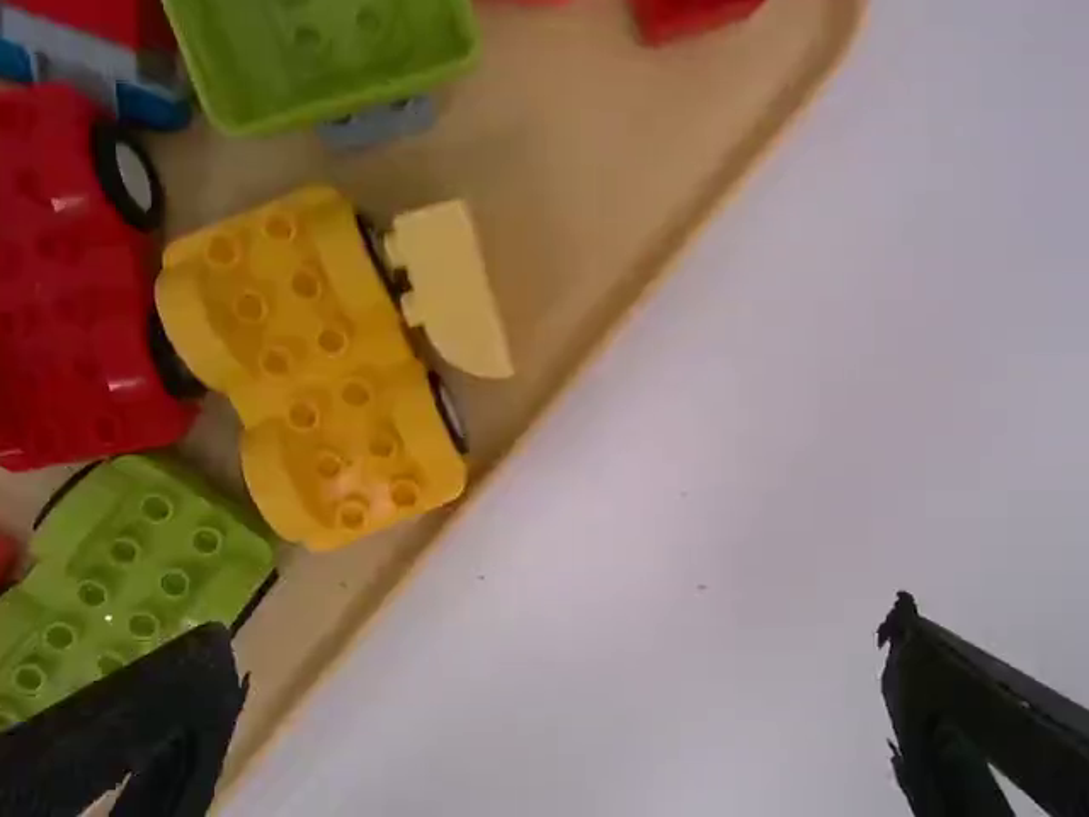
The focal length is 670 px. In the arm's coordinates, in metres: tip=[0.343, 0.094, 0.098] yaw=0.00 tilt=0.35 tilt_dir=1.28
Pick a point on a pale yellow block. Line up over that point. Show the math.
Pale yellow block: at (450, 290)
Where the gripper would land: (520, 470)
Gap right in the image ≈ -0.020 m
Gap up in the image ≈ 0.057 m
Image right, in the arm's axes = (cos(yaw), sin(yaw)) = (cos(0.00), sin(0.00)) = (1.000, 0.000)
Image up, in the arm's axes = (-sin(yaw), cos(yaw)) = (0.000, 1.000)
Move = gap right × image right + gap up × image up = -0.020 × (1.000, 0.000) + 0.057 × (0.000, 1.000) = (-0.020, 0.057) m
Goal = tip + move = (0.343, 0.094) + (-0.020, 0.057) = (0.323, 0.151) m
Length of the move = √((-0.020)² + 0.057²) = 0.060 m
Lined up before moving (within 0.02 m)? 0.060 ≥ 0.02, so no
